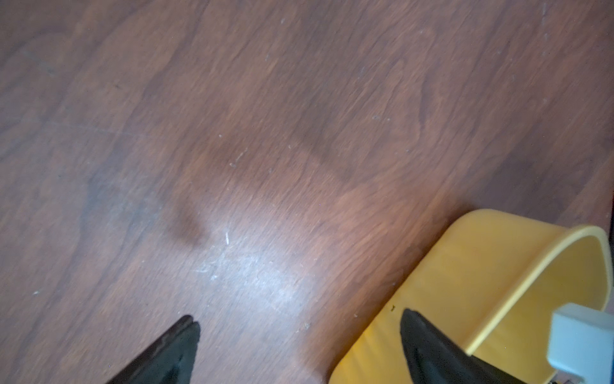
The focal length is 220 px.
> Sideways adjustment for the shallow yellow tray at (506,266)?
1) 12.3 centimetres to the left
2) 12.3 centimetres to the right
2) 12.3 centimetres to the right
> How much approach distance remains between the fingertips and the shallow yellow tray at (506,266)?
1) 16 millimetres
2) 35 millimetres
2) 35 millimetres
